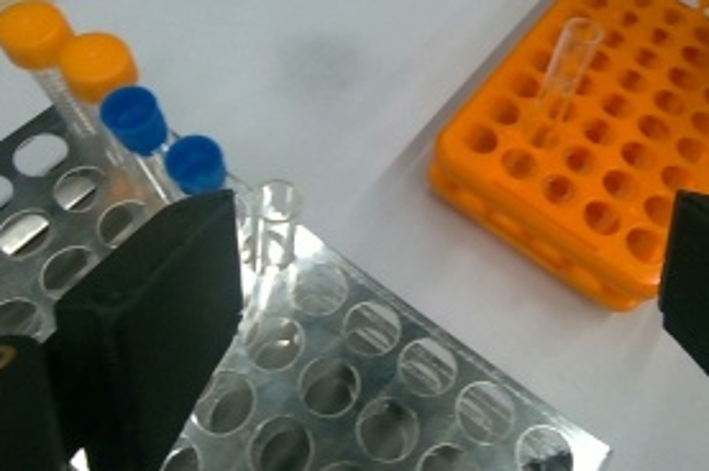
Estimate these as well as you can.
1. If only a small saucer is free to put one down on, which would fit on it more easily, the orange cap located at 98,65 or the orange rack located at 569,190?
the orange cap
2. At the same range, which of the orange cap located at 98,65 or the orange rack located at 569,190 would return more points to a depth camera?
the orange rack
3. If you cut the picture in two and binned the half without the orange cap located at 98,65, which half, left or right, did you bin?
right
